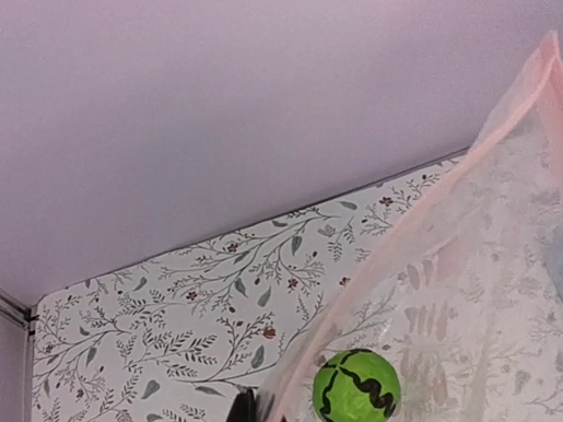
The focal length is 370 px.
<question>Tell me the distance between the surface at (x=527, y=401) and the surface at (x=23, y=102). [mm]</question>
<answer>657 mm.</answer>
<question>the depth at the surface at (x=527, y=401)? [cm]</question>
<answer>32.8 cm.</answer>
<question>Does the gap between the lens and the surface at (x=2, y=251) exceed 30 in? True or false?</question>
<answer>False.</answer>
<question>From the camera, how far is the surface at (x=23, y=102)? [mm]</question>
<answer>325 mm.</answer>
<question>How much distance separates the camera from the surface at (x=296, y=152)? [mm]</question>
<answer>499 mm.</answer>
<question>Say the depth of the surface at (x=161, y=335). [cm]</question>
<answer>47.3 cm.</answer>
